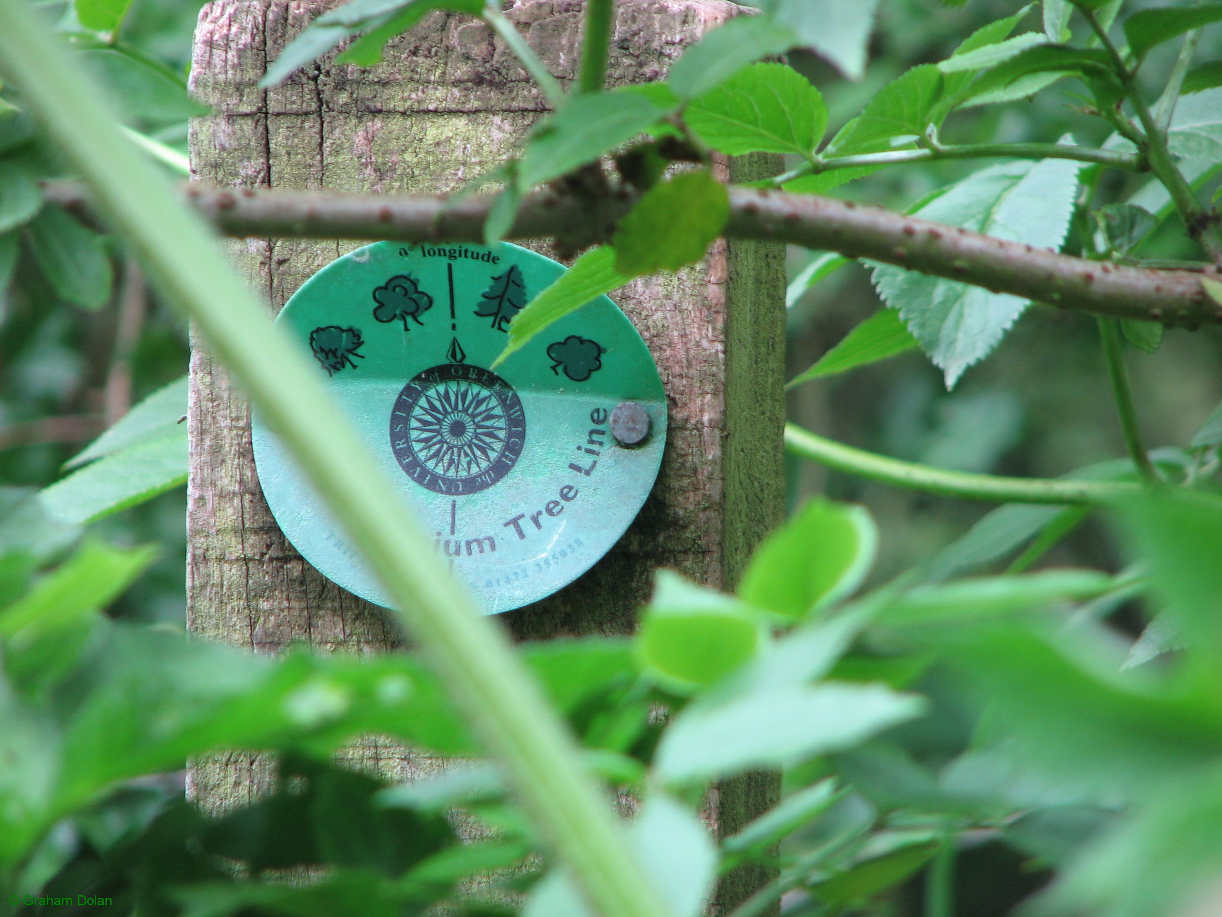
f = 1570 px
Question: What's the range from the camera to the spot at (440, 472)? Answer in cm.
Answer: Depth: 29 centimeters.

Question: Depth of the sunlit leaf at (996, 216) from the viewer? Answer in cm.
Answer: Roughly 29 centimeters from the viewpoint.

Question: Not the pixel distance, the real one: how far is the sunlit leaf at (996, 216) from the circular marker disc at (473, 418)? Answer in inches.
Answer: The distance is about 4 inches.

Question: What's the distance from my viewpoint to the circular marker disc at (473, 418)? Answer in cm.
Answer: 29 centimeters or so.

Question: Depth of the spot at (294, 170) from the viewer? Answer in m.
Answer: About 0.30 meters from the camera.

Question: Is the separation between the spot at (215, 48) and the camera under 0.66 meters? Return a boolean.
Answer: True

